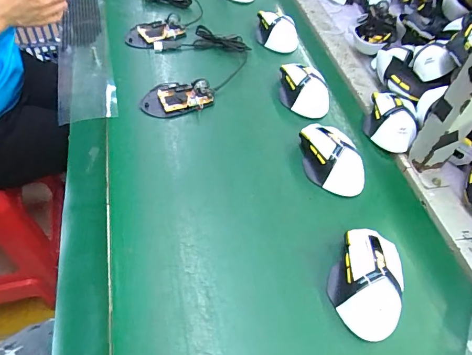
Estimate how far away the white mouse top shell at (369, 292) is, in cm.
40.4
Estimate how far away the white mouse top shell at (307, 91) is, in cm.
60.4
